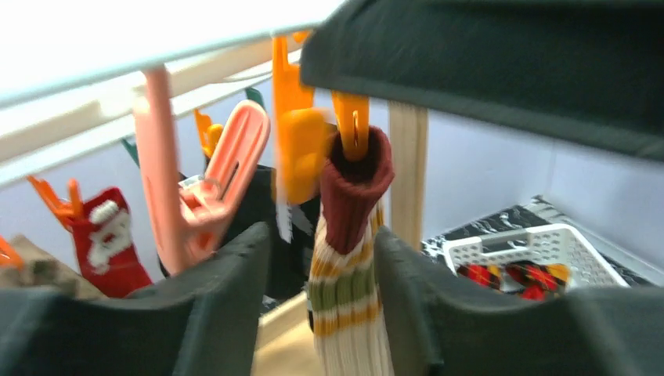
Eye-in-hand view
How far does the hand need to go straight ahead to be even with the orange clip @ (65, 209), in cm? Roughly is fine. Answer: 10 cm
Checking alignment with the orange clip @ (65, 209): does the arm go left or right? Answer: left
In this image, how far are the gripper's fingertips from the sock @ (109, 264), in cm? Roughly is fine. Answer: 30 cm
